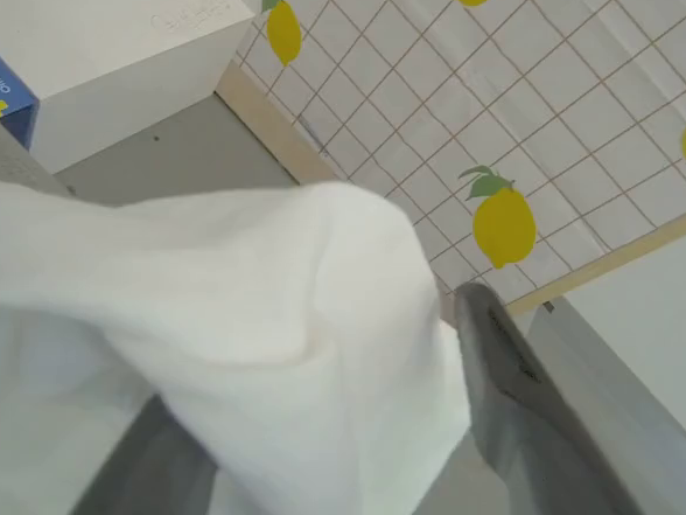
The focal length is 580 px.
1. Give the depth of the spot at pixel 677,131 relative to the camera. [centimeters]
50 cm
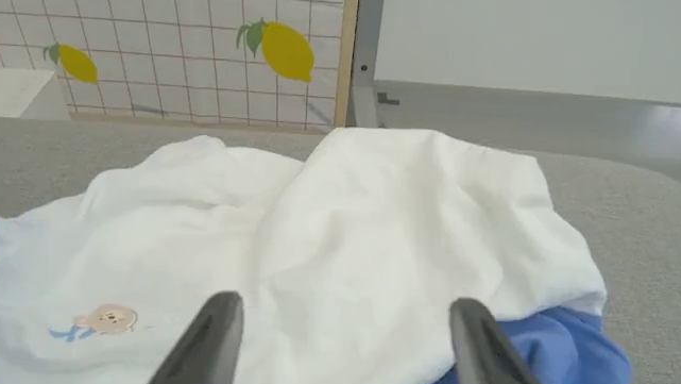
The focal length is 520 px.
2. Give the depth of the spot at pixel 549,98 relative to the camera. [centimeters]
112 cm
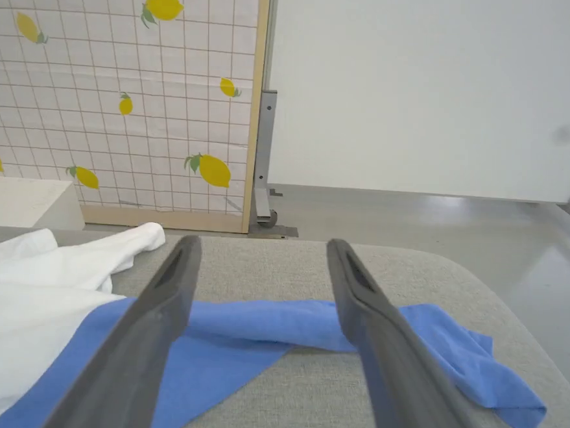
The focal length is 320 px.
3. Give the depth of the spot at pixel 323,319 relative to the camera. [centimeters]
24 cm
